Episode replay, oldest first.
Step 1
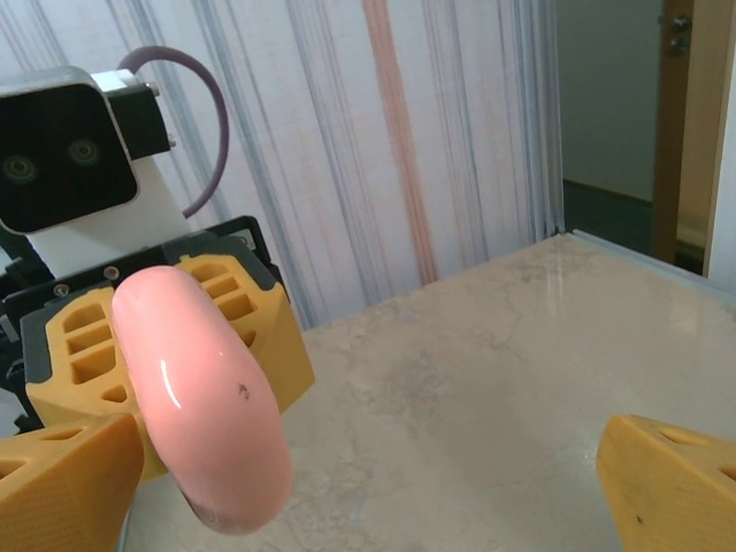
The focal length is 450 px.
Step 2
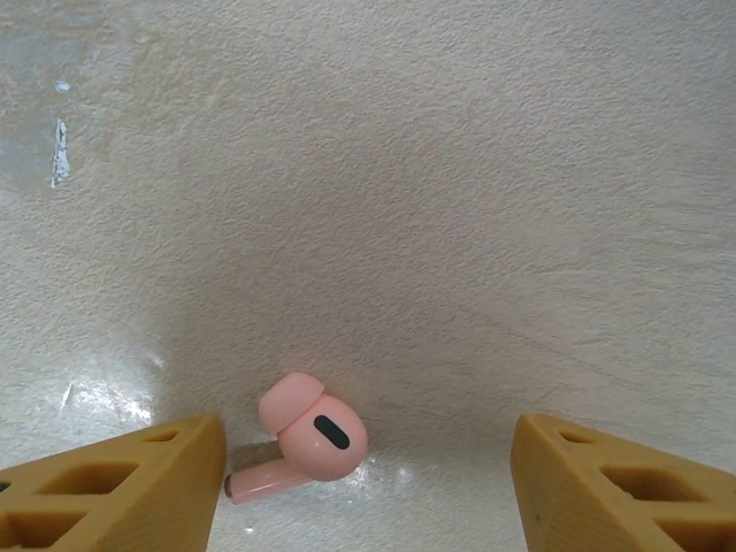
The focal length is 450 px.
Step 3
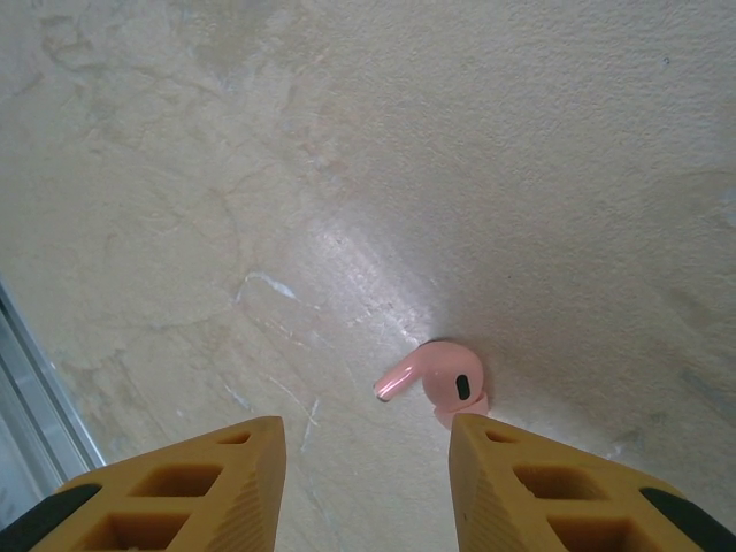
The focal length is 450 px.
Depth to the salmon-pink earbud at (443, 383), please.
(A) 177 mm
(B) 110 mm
(B) 110 mm
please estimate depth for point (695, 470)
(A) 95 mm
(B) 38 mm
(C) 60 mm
(A) 95 mm
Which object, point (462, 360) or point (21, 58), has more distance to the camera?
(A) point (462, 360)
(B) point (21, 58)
(B) point (21, 58)
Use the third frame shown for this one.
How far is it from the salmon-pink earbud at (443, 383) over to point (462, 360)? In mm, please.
7 mm
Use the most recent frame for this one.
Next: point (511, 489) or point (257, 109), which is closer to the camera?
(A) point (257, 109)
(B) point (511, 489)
(B) point (511, 489)
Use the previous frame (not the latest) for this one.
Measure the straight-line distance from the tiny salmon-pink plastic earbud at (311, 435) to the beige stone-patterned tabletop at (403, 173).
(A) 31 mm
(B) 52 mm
(B) 52 mm
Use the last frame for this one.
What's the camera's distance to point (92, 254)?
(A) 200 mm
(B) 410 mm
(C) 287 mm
(A) 200 mm
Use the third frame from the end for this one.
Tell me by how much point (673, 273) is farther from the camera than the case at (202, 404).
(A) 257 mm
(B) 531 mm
(B) 531 mm
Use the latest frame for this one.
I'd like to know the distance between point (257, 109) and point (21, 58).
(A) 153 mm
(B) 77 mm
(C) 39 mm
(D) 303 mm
(A) 153 mm
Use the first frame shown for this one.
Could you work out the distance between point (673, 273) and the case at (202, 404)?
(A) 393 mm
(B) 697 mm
(B) 697 mm
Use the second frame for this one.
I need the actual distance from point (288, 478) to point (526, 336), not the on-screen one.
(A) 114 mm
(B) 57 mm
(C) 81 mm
(B) 57 mm
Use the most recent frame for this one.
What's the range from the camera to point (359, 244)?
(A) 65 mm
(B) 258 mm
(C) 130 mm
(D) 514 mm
(C) 130 mm
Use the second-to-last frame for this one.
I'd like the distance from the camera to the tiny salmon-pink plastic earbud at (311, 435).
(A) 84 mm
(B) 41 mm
(A) 84 mm
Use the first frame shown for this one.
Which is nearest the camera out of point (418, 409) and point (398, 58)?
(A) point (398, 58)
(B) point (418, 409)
(B) point (418, 409)
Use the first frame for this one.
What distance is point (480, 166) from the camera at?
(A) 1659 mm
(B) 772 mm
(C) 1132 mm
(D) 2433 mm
(B) 772 mm
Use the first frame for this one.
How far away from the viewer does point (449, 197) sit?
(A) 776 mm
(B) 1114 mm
(A) 776 mm
